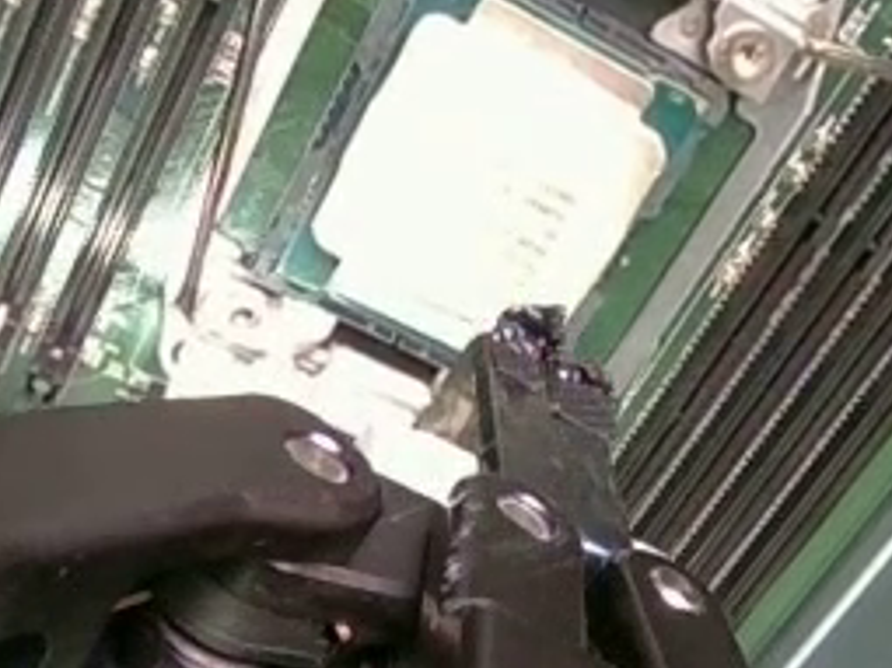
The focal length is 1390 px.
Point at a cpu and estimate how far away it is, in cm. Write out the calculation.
Location: (480, 183)
Opposite edges: (407, 322), (564, 57)
Apparent span = √((564 - 407)² + (322 - 57)²) = 308 px
Real span ≈ 4.6 cm
Distance from the camera = focal length · real span / apparent span = 1390 · 4.6 / 308 = 20.8 cm
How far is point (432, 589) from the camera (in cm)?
11.3
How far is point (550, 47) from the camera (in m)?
0.193
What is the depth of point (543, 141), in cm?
19.9
